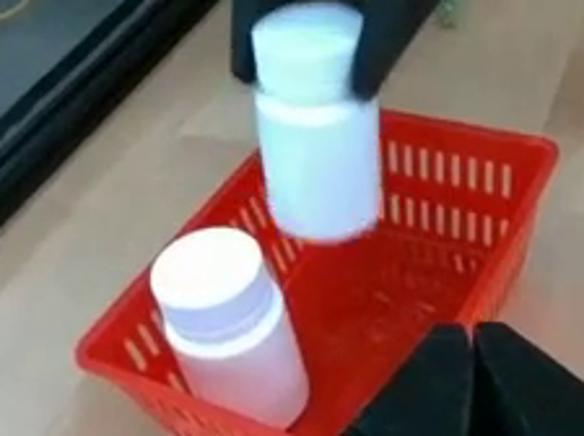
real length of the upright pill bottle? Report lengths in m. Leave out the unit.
0.076
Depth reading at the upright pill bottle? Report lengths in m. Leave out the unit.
0.256
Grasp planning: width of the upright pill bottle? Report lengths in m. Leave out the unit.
0.038
